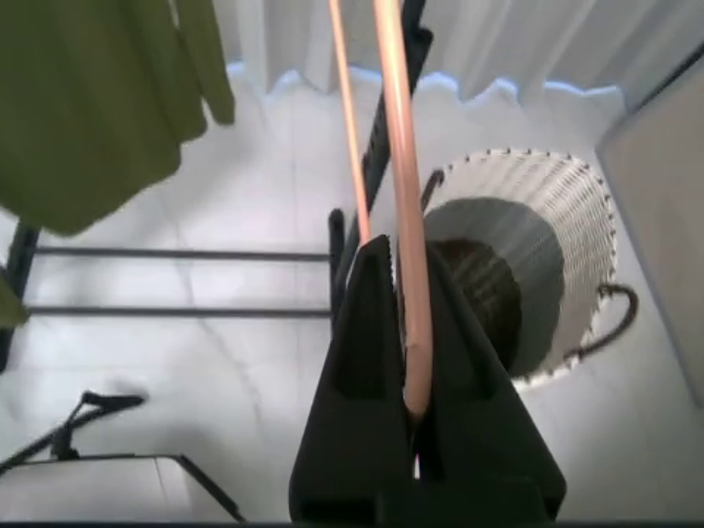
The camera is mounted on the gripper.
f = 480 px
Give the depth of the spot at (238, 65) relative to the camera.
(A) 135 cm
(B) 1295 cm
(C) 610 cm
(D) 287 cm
A
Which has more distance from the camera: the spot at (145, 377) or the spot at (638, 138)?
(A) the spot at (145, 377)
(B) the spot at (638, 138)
B
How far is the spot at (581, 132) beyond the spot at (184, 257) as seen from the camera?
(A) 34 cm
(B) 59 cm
A
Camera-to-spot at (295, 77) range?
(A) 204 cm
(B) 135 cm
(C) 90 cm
B
